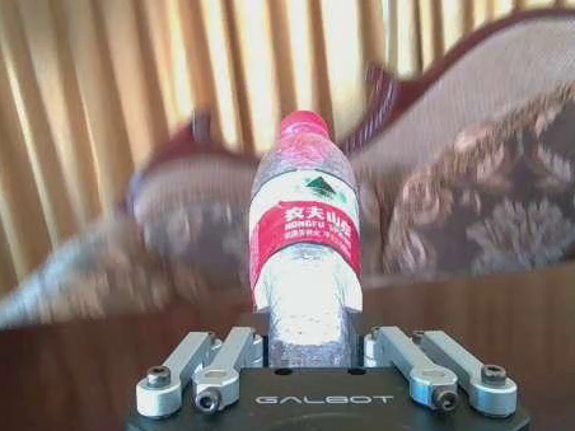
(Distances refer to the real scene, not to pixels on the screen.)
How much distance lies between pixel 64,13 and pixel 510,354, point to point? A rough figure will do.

The distance is about 217 cm.

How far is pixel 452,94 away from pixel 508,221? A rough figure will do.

Straight line: 45 cm.

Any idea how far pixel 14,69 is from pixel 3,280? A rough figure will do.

roughly 98 cm

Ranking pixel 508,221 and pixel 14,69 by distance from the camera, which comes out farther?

The more distant is pixel 14,69.

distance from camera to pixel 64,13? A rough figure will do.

The camera is 201 cm from pixel 64,13.

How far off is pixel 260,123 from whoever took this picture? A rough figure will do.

I'd say 213 cm.

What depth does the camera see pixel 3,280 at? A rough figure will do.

The depth is 234 cm.

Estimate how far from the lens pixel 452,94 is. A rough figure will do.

Around 155 cm.

